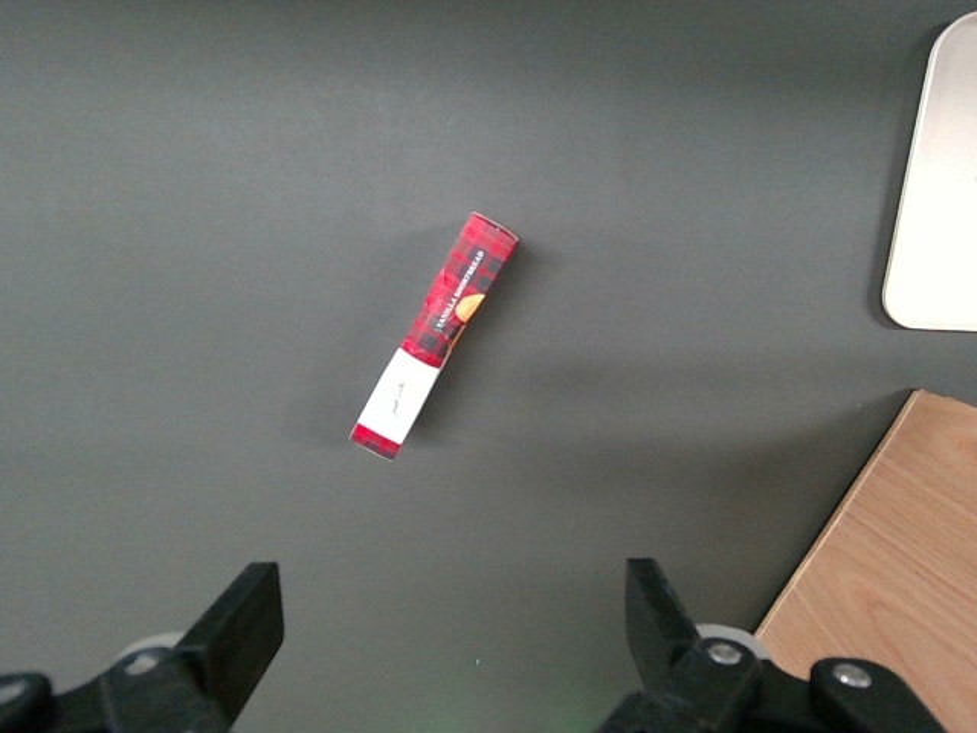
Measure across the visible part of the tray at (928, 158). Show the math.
Physical size ≈ 23.6 cm
Edges: (928, 57), (928, 330)
Apparent size = 330 − 57 = 273 px
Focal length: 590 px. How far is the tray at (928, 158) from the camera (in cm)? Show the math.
Distance from the camera = focal length × physical size ÷ apparent size = 590 × 23.6 ÷ 273 = 51.0 cm
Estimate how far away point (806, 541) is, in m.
0.61
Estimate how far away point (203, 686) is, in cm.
10.3
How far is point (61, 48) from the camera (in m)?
0.49
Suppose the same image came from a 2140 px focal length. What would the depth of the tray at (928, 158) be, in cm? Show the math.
Distance from the camera = focal length × physical size ÷ apparent size = 2140 × 23.6 ÷ 273 = 185.0 cm
